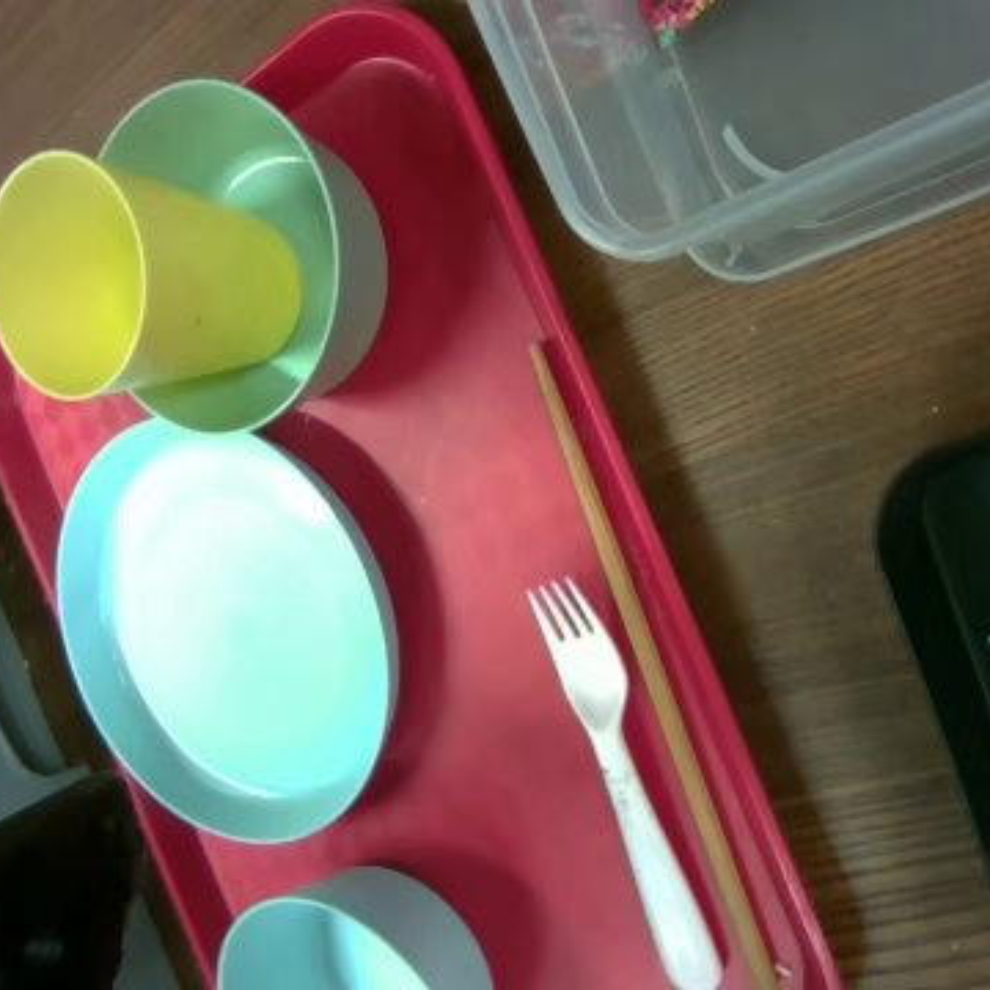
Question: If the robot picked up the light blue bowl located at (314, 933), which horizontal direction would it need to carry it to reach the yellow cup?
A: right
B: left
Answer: B: left

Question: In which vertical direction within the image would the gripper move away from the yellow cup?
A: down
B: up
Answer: A: down

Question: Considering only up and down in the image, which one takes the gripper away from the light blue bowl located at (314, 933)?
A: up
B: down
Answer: A: up

